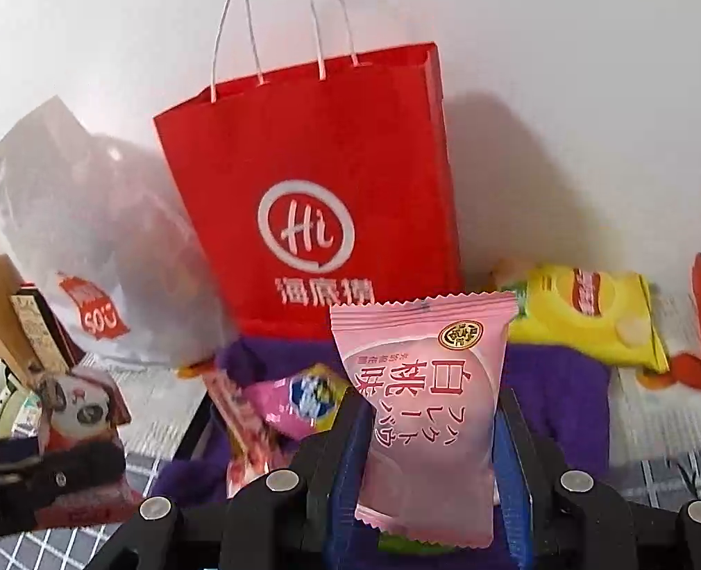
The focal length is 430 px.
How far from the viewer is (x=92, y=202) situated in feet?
1.140

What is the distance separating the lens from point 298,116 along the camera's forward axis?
0.906ft

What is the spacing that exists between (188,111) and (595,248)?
0.413 meters

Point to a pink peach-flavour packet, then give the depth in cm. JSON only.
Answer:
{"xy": [428, 408], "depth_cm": 10.2}

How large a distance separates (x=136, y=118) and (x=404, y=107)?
0.373m

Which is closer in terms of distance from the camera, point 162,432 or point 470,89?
point 470,89

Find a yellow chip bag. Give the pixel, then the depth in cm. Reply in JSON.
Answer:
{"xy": [587, 320], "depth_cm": 34.2}

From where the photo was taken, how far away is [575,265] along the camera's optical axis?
0.419 m

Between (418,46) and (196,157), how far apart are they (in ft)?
0.654

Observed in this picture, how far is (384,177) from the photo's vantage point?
286 mm

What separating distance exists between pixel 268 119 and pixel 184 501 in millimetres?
305

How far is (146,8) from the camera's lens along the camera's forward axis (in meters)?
0.366

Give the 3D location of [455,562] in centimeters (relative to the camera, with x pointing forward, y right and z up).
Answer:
(23.7, 6.2, -18.7)

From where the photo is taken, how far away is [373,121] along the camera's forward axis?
26.1 centimetres

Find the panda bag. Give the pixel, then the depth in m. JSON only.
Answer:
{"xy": [80, 408], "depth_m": 0.169}

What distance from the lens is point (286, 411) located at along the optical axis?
31.2 centimetres

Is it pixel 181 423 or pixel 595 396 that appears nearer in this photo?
pixel 595 396

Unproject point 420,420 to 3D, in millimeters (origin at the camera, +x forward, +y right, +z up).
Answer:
(102, 17, -34)

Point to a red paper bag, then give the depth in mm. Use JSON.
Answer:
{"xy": [316, 195], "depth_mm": 315}

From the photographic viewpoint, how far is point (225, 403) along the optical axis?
0.996ft

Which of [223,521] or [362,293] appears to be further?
[362,293]
